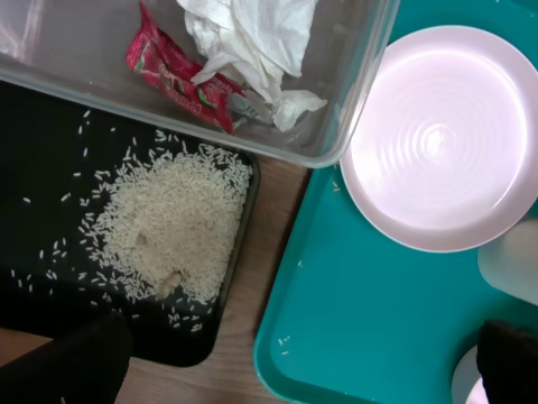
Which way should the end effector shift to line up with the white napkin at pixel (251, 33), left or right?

Left.

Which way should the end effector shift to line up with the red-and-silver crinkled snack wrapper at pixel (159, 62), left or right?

Left.

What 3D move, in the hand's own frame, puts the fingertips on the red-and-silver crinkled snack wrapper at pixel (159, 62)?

Left 3.9 inches, up 2.0 inches, forward 7.6 inches.

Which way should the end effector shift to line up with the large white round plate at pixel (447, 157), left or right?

Right.

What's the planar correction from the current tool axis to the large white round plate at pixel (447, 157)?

Right 4.9 inches, down 1.3 inches.

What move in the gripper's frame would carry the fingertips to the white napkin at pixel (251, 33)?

Left 1.5 inches, up 2.6 inches, forward 8.0 inches.

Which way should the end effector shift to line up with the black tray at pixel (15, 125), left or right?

Left.

